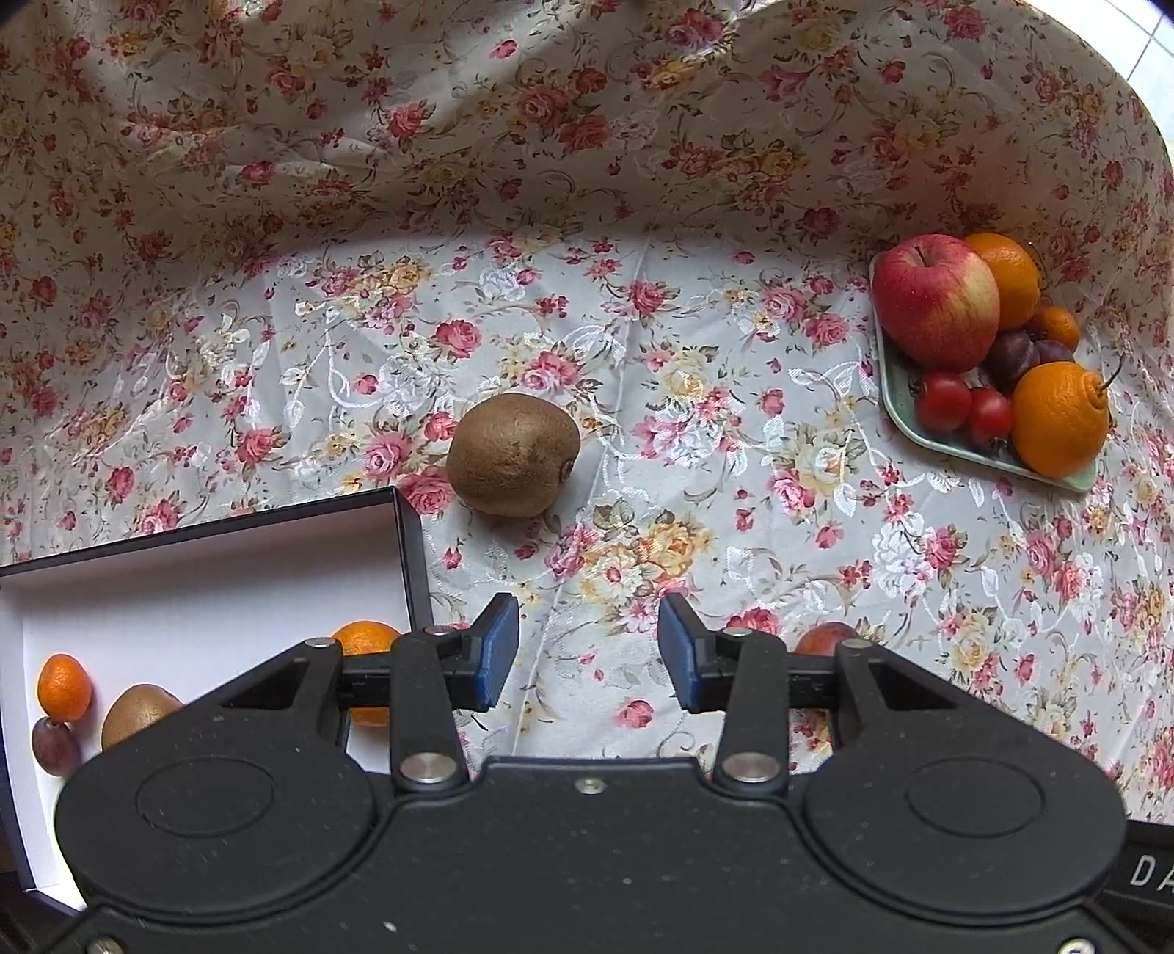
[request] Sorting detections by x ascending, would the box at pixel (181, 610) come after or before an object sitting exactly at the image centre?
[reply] before
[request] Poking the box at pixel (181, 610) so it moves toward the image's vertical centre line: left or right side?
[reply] left
